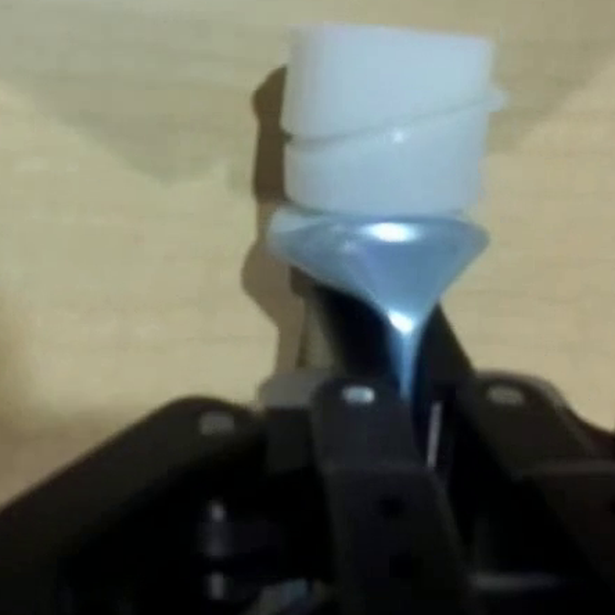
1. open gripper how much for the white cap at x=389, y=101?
1.2 in
